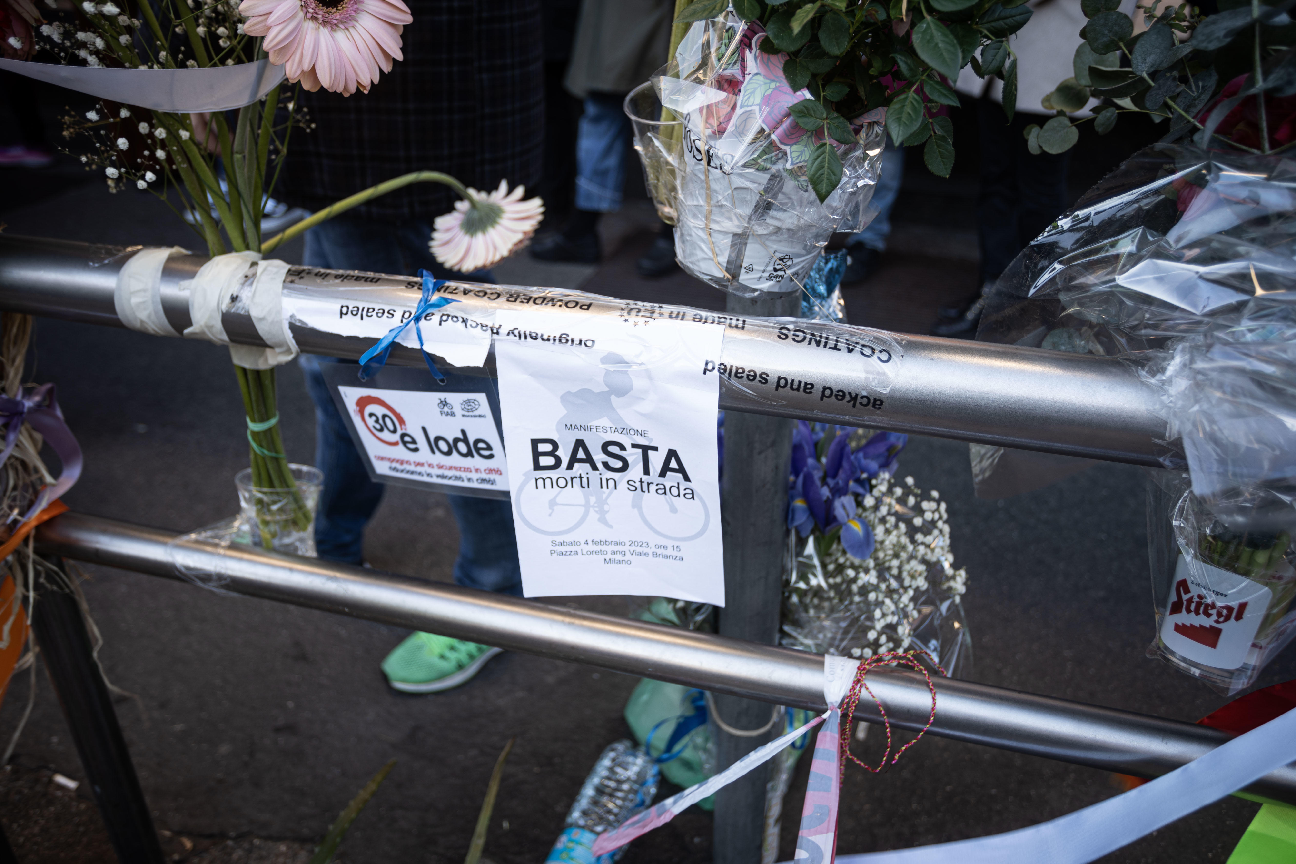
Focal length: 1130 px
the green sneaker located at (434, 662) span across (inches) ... 3.8
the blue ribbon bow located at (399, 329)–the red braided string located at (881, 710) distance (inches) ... 19.2
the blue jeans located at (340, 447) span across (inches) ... 14.8
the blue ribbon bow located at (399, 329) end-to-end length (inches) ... 3.9
